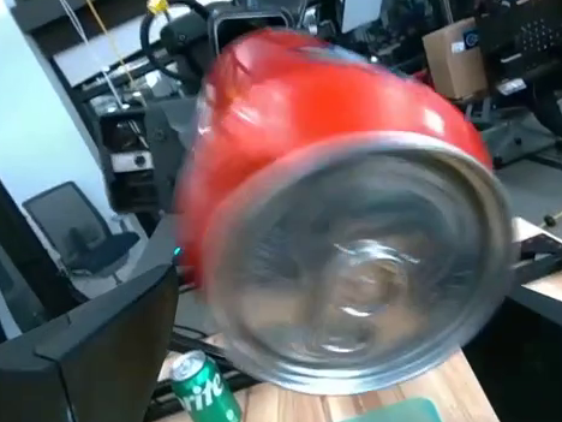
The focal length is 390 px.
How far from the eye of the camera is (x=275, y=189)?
6.6cm

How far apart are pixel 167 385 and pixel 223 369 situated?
0.437 feet

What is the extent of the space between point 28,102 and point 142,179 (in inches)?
137.09

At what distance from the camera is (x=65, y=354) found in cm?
6.0

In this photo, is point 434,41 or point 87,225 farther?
point 87,225

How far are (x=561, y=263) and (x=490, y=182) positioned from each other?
0.665m

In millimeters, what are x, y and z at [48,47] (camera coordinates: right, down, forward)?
(-1946, -1367, 3215)

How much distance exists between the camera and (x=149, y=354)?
0.088 meters

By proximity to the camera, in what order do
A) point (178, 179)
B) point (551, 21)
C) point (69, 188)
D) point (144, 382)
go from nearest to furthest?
point (144, 382) < point (178, 179) < point (551, 21) < point (69, 188)

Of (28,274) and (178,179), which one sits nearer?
(178,179)

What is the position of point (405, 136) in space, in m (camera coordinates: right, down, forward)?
(0.020, -0.012, 0.064)

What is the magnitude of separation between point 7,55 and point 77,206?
123.6cm

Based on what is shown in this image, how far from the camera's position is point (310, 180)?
0.066m

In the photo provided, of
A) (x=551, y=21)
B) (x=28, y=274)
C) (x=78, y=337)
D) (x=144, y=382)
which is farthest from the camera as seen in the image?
(x=551, y=21)

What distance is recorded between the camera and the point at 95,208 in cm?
331.2

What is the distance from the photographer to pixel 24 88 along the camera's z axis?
9.799ft

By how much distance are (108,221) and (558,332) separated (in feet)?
11.970

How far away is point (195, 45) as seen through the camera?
27.7 cm

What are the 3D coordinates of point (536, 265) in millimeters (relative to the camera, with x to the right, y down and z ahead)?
(402, 85, 609)

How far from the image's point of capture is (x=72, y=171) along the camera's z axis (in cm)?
322.0

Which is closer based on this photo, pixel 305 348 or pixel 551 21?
pixel 305 348

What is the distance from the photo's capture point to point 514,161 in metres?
2.976

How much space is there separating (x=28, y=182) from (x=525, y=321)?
145.66 inches
